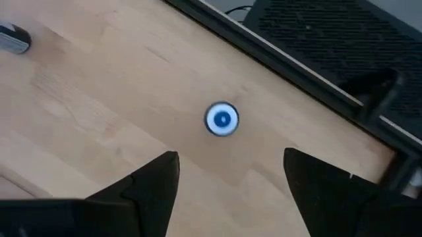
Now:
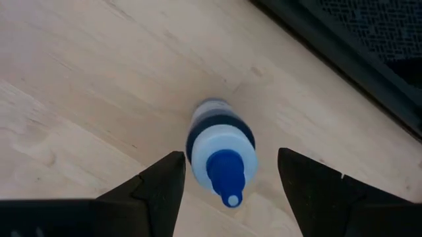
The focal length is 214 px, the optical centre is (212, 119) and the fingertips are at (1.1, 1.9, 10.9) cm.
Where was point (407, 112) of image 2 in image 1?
[345, 108]
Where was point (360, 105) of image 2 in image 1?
[316, 107]
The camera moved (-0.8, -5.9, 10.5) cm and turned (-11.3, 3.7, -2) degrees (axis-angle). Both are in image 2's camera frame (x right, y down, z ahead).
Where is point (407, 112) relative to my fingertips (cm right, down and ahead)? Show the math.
In image 1: (345, 108)
Lens distortion: small
Corrected for the turn = (345, 108) rotated by (11.3, -3.7, 2) degrees = (331, 70)
Disparity in x = 331 - 407 = -76 px
Pixels from centre = 331 - 212 = 119 px
Depth = (focal length * move right - pixels from centre * move ahead) / disparity = (214 * (-0.8) - 119 * 10.5) / (-76) = (-171.2 - 1249.5) / (-76) = -1420.7 / (-76) = 18.7 cm
Right of the camera ≈ 17.3 cm
Down from the camera ≈ -0.6 cm
Offset = (right, down, depth) - fingertips = (17.3, -0.6, 18.7) - (1.1, 1.9, 10.9) = (16.2, -2.5, 7.8) cm
Would closing now pinch that exact spot? no
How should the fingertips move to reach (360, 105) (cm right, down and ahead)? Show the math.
In image 1: (316, 107)
Lens distortion: small
Corrected for the turn = (316, 107) rotated by (11.3, -3.7, 2) degrees = (303, 68)
Disparity in x = 303 - 360 = -57 px
Pixels from centre = 303 - 212 = 91 px
Depth = (focal length * move right - pixels from centre * move ahead) / disparity = (214 * (-0.8) - 91 * 10.5) / (-57) = (-171.2 - 955.5) / (-57) = -1126.7 / (-57) = 19.8 cm
Right of the camera ≈ 13.9 cm
Down from the camera ≈ -1.3 cm
Offset = (right, down, depth) - fingertips = (13.9, -1.3, 19.8) - (1.1, 1.9, 10.9) = (12.8, -3.2, 8.9) cm
Would closing now pinch that exact spot? no
